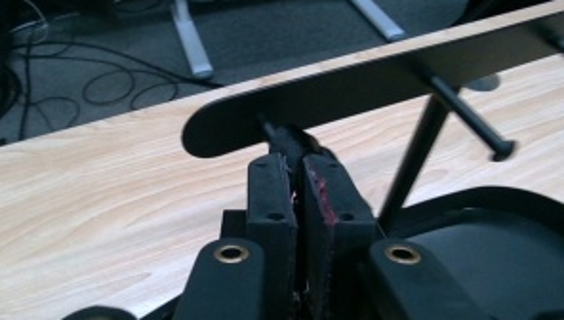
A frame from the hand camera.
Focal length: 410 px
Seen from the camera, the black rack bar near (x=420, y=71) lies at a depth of 6.0 in.
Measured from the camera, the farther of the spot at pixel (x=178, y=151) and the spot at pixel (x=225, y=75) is the spot at pixel (x=225, y=75).
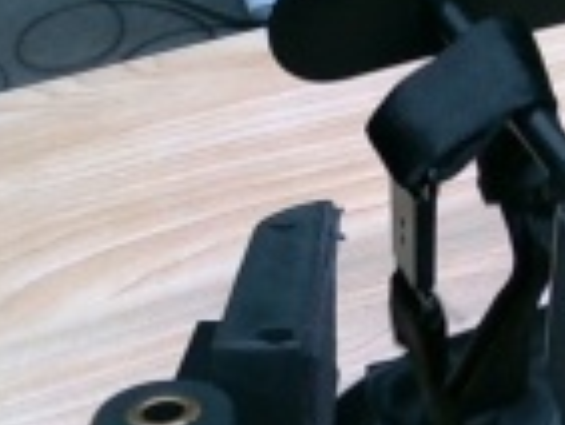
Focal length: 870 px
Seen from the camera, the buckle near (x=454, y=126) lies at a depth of 4.6 in.
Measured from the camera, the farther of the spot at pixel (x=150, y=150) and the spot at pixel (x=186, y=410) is the spot at pixel (x=150, y=150).
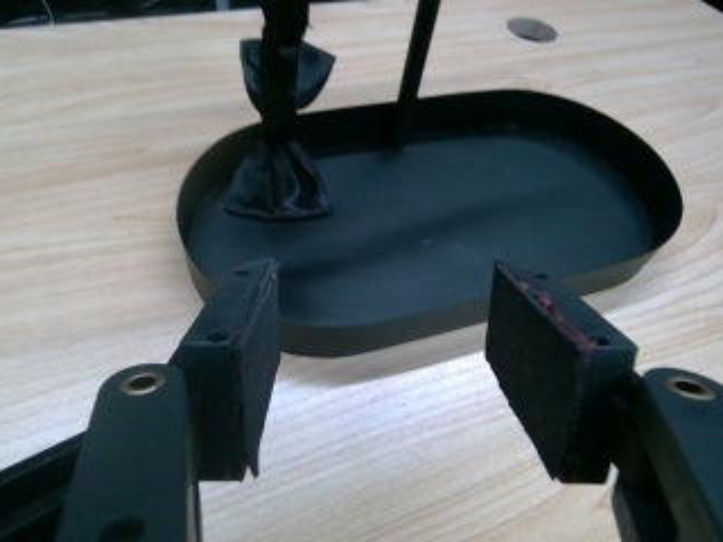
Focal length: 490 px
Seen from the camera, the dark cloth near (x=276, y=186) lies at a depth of 8.5 in.
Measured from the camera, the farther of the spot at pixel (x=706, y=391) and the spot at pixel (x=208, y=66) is the spot at pixel (x=208, y=66).
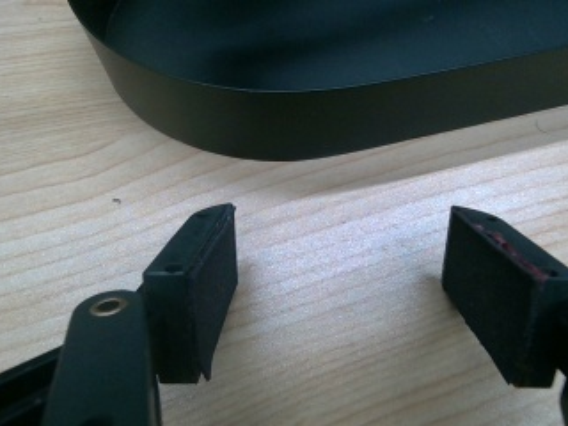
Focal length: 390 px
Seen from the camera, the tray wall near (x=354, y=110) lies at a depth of 4.3 in.
